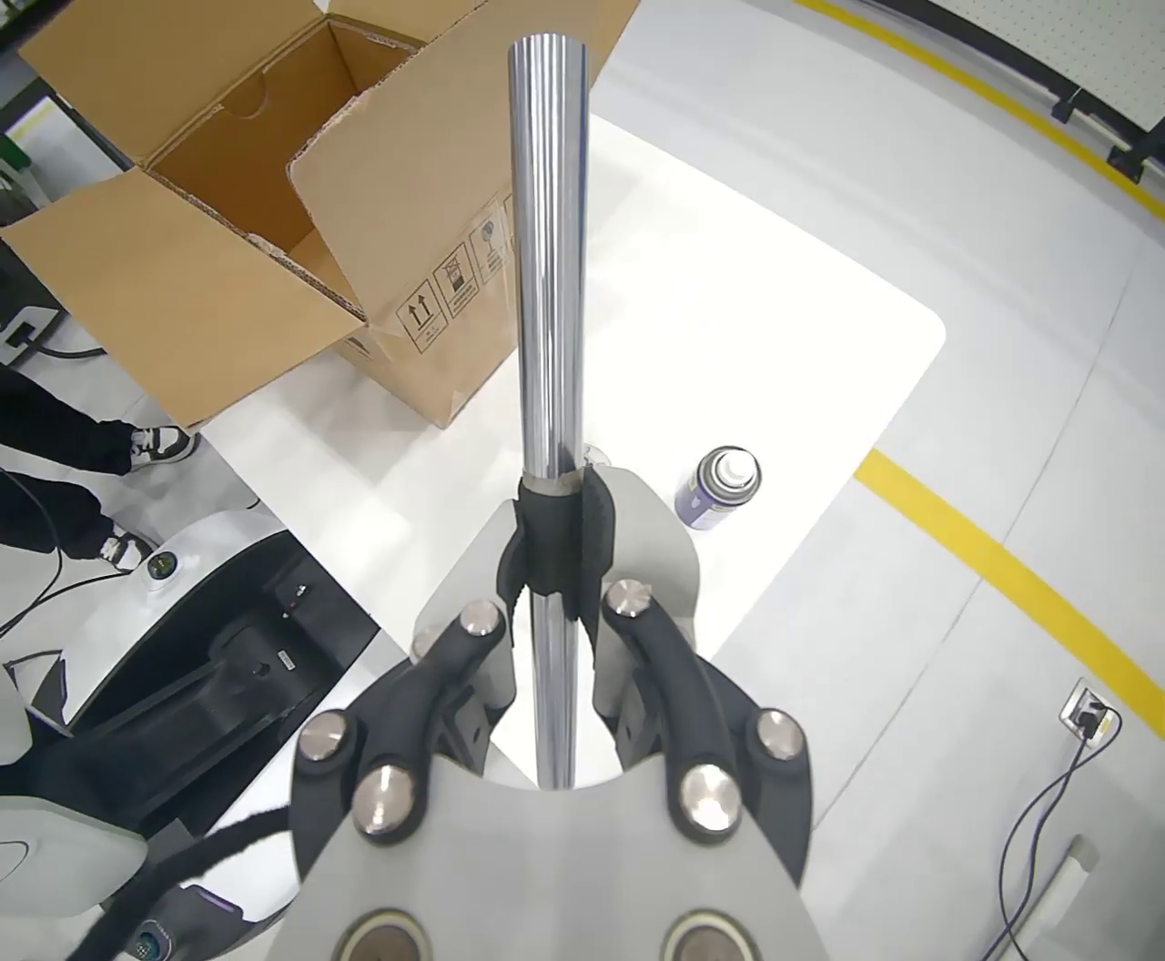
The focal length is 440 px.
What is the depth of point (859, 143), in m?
1.36
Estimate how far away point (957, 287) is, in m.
1.18
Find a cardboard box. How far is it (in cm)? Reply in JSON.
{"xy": [317, 188], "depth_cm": 19.1}
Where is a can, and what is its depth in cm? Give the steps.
Location: (725, 479)
Opposite edges: (699, 463), (734, 510)
Apparent size = sqrt((734 - 699)**2 + (510 - 463)**2) = 59 px
Actual size ~ 4.4 cm
Depth = focal length * actual size / apparent size = 440 * 4.4 / 59 = 32.8 cm
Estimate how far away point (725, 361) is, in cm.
43.7
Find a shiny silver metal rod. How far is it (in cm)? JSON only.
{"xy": [548, 65], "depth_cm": 8.2}
